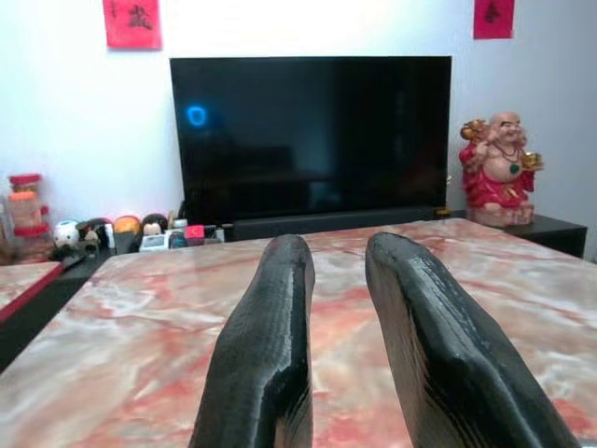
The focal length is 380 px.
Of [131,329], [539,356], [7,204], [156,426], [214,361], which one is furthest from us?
[7,204]

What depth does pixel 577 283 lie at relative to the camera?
572 mm

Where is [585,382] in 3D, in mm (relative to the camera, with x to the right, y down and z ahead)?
(278, 154, 358)

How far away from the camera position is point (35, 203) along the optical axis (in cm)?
134.7

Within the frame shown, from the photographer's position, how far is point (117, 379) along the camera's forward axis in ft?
1.31

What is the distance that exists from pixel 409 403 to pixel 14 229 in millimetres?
1624

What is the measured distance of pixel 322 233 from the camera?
0.92 m

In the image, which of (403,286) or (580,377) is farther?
(580,377)

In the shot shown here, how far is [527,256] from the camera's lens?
701 mm

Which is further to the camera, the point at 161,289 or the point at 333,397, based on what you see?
the point at 161,289

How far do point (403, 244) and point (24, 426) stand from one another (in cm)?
41.5

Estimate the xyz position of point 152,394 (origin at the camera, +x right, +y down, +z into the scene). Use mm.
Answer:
(-146, 172, 371)

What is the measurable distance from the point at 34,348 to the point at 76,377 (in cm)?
11.4

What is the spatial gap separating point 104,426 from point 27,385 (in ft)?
0.44

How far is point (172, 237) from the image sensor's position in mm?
1331

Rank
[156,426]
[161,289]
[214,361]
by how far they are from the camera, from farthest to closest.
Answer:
[161,289], [156,426], [214,361]

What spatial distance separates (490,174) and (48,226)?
1.77 metres

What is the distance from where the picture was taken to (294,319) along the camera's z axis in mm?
64

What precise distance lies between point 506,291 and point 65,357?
0.61 meters

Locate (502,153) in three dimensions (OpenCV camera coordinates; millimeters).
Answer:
(857, -291, 1548)

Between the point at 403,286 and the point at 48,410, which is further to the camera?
the point at 48,410

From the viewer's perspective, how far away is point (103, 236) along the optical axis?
4.722 ft

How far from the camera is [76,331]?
0.51 m
